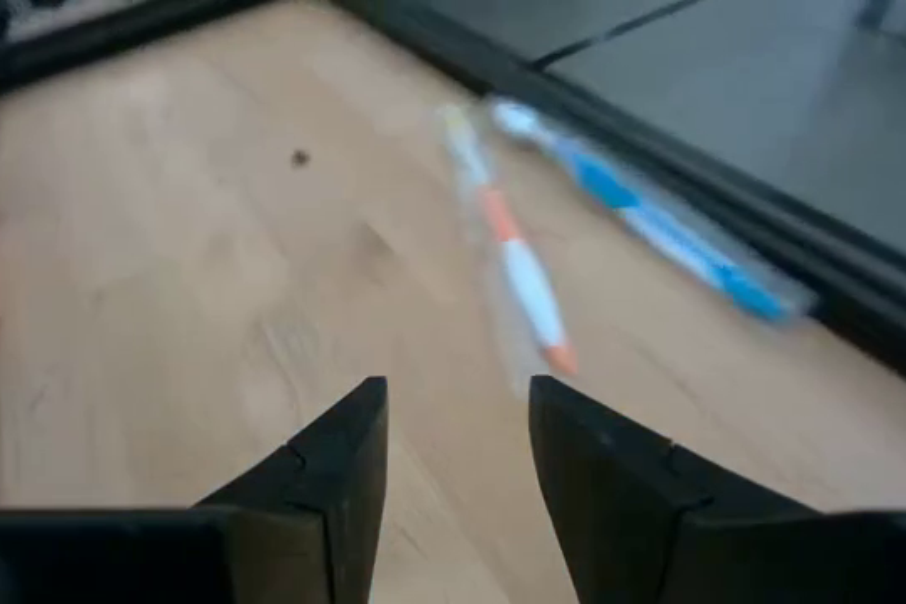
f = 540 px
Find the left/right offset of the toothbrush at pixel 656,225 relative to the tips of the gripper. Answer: right: 10.3 centimetres
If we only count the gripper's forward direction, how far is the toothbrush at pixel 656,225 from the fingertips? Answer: 14.5 centimetres
